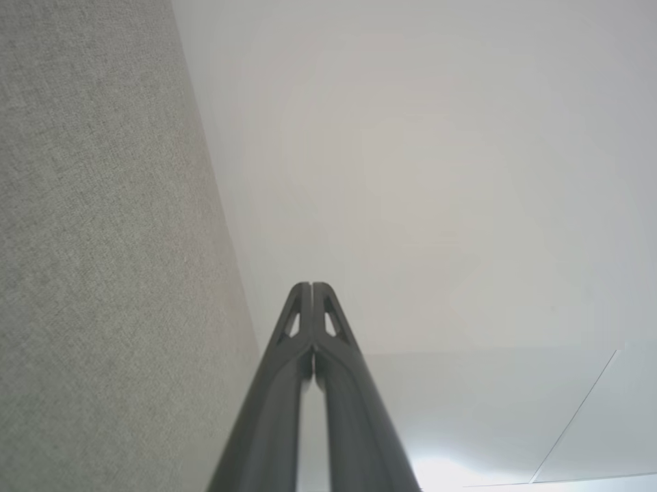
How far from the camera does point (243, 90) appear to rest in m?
0.496

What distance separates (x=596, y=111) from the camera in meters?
0.451

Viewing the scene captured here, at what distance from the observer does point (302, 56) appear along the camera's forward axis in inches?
18.36

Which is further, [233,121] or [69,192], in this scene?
[233,121]

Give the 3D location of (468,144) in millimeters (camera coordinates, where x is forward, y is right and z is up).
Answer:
(513, 214, 156)

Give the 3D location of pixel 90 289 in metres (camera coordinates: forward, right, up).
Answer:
(0.180, -0.132, -0.024)

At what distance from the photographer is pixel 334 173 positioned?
0.564m

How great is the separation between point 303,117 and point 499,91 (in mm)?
281

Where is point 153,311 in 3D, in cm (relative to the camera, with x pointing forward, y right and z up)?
(23.7, -12.6, -4.7)

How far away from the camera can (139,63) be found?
0.235 meters

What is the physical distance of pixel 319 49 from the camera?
1.507 feet

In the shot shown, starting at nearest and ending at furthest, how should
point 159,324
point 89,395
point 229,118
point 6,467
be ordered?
1. point 6,467
2. point 89,395
3. point 159,324
4. point 229,118

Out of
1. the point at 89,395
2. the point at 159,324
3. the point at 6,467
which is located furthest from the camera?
the point at 159,324

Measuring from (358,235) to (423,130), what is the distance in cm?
21.7

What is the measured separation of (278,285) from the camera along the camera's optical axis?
72.7 cm

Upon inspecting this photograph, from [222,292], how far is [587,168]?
0.552 metres

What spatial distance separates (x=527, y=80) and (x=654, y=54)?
14.8 centimetres

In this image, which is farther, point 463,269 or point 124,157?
point 463,269

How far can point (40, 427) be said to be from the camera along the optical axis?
0.148 m

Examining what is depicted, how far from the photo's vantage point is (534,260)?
2.031 feet

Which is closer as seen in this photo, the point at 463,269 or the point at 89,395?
the point at 89,395

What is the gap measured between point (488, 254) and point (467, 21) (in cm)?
38.3

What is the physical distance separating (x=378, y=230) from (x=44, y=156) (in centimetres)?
52.0
